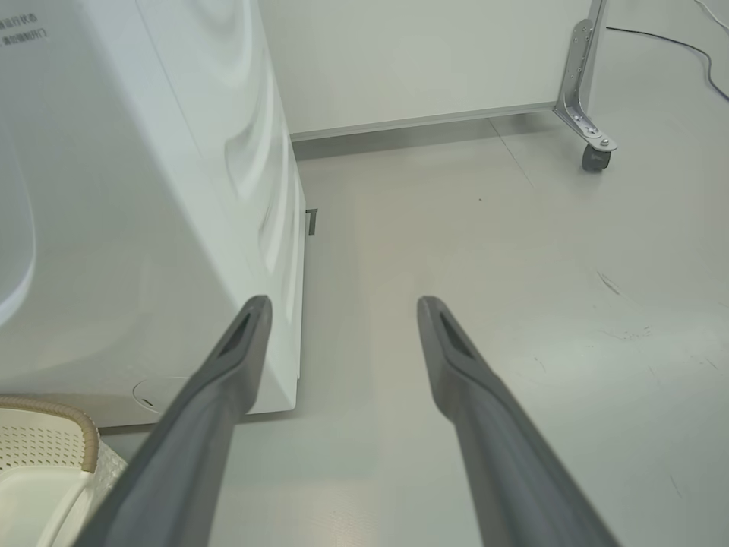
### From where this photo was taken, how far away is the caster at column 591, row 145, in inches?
29.5 inches

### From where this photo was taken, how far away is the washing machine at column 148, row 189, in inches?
8.3 inches

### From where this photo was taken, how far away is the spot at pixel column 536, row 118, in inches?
37.6 inches

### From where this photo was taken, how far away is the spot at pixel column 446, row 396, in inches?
3.7 inches

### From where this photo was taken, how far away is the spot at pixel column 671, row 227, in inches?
25.4 inches

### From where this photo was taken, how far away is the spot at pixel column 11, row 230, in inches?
9.1 inches

